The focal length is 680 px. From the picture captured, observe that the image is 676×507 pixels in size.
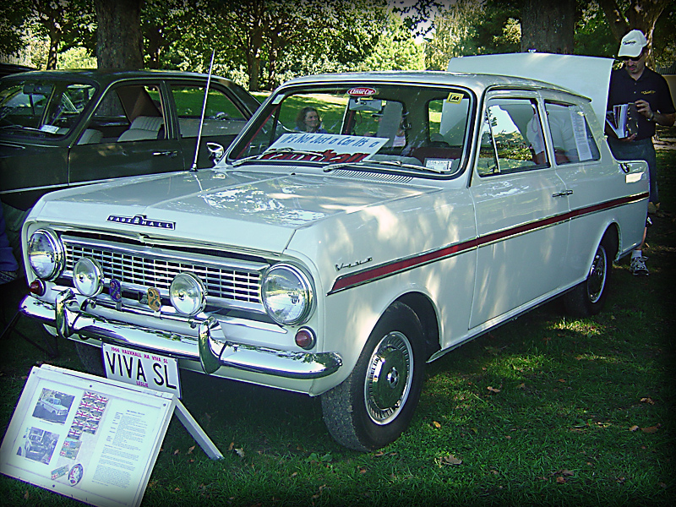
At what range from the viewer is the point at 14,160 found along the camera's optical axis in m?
5.41

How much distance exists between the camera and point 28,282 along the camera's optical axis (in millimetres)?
3637

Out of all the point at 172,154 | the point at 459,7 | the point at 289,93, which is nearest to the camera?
the point at 289,93

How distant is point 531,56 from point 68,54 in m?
40.8

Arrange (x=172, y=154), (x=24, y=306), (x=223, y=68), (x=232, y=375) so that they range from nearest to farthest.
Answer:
1. (x=232, y=375)
2. (x=24, y=306)
3. (x=172, y=154)
4. (x=223, y=68)

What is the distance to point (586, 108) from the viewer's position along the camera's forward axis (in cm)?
540

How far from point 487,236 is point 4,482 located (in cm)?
277

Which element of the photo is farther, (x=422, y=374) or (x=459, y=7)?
(x=459, y=7)

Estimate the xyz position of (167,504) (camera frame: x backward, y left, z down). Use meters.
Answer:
(-3.02, 0.76, 1.12)

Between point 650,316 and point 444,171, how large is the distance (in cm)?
288

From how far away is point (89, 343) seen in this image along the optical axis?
11.0 feet

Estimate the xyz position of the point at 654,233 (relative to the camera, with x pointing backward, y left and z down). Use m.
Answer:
(-8.87, -4.14, -0.26)

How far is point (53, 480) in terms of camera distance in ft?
9.44

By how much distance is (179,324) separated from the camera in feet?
10.1

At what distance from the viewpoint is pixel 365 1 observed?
1966cm

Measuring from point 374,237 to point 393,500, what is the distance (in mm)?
1193

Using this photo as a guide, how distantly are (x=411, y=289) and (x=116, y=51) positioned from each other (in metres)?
8.02

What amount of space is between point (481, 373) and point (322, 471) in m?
1.63

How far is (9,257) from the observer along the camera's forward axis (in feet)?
15.5

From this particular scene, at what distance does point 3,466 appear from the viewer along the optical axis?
3012 mm

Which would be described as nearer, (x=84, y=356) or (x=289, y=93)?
(x=84, y=356)

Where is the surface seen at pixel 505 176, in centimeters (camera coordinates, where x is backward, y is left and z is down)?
(-419, -104, -48)
